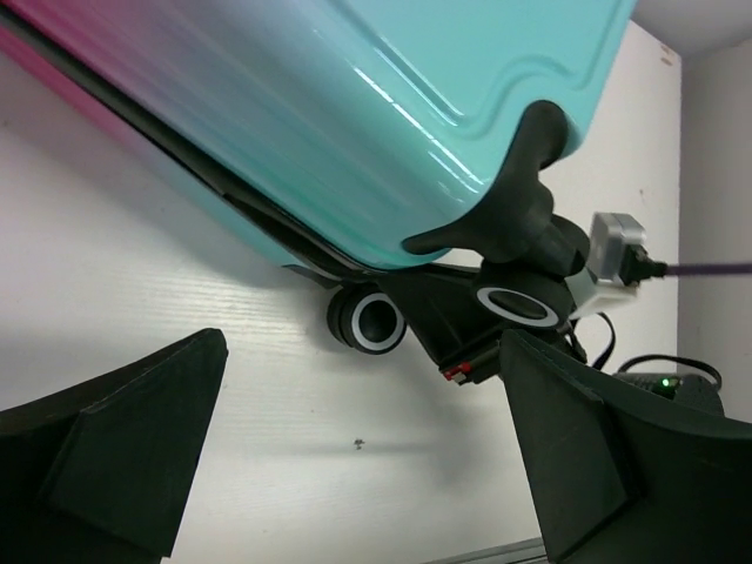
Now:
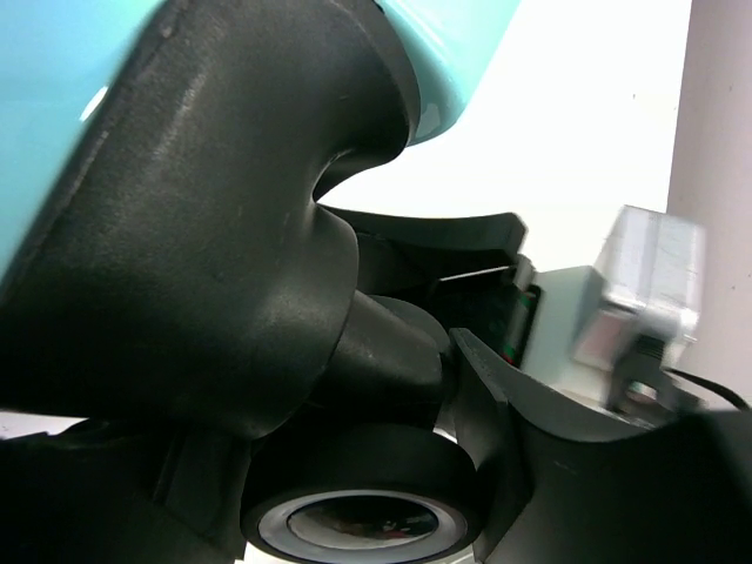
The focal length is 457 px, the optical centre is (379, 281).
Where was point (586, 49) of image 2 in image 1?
[599, 158]
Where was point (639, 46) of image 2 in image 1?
[639, 159]
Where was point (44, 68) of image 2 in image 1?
[449, 84]
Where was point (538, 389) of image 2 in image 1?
on the gripper
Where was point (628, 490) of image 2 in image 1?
on the gripper
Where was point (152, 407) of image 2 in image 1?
on the gripper
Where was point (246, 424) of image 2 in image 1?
on the gripper
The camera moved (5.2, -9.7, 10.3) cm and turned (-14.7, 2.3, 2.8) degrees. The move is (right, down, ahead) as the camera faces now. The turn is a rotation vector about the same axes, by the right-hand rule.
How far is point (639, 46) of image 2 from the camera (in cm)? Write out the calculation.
In image 1: (639, 159)
Lens distortion: small
Without the rotation = (639, 159) rotated by (14.7, -2.3, -2.8) degrees = (633, 12)
Disparity in y = 12 - 46 = -34 px
Pixels from centre = 12 - 281 = -269 px
Depth = (focal length * move down - pixels from centre * move ahead) / disparity = (457 * (-9.7) - (-269) * 10.3) / (-34) = (-4432.9 - (-2770.7)) / (-34) = -1662.2 / (-34) = 48.9 cm
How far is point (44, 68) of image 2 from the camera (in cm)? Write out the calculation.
In image 1: (449, 84)
Lens distortion: small
Without the rotation = (449, 84) rotated by (14.7, -2.3, -2.8) degrees = (426, -78)
Disparity in x = 426 - 44 = 382 px
Pixels from centre = 426 - 379 = 47 px
Depth = (focal length * move right - pixels from centre * move ahead) / disparity = (457 * 5.2 - 47 * 10.3) / 382 = (2376.4 - 484.1) / 382 = 1892.3 / 382 = 5.0 cm
